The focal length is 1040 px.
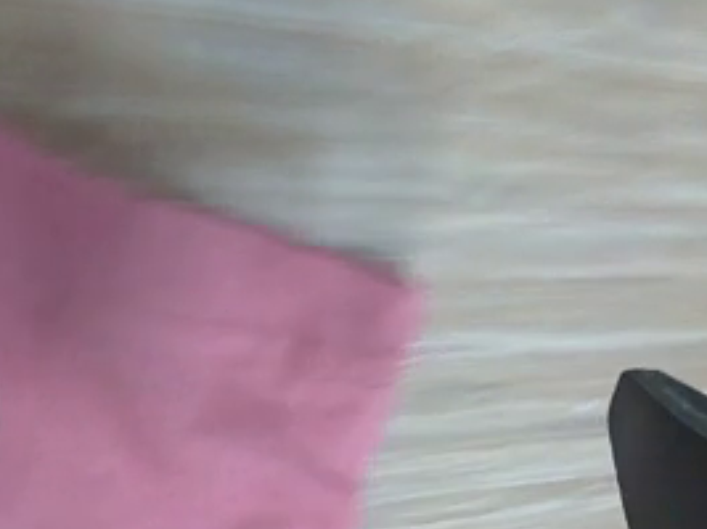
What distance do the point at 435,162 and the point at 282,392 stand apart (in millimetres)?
52

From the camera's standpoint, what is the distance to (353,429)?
0.209 meters

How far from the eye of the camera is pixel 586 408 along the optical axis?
0.241 meters

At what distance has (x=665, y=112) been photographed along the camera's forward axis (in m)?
0.221

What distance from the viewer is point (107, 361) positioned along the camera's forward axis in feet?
0.581

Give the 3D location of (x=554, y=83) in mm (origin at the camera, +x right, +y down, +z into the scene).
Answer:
(39, -36, 204)

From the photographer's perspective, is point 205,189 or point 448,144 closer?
point 205,189

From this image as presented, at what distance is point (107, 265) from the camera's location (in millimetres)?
171

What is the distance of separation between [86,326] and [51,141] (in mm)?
32

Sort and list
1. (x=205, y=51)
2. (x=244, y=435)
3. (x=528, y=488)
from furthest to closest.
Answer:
(x=528, y=488)
(x=244, y=435)
(x=205, y=51)

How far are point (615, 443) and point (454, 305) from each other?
67 millimetres

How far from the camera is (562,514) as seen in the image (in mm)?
249

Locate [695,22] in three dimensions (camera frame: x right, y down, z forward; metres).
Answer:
(0.071, -0.051, 0.217)

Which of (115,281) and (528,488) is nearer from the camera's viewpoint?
(115,281)

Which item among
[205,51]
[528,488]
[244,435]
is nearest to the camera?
[205,51]

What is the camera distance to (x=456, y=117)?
196 millimetres

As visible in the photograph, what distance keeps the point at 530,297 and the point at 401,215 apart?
0.131 feet

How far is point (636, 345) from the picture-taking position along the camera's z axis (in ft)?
0.792

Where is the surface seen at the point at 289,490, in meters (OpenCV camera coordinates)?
(-0.013, 0.045, 0.206)

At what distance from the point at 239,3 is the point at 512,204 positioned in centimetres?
7.2

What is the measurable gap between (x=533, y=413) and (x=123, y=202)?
0.359 ft

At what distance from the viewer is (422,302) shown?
0.206 m
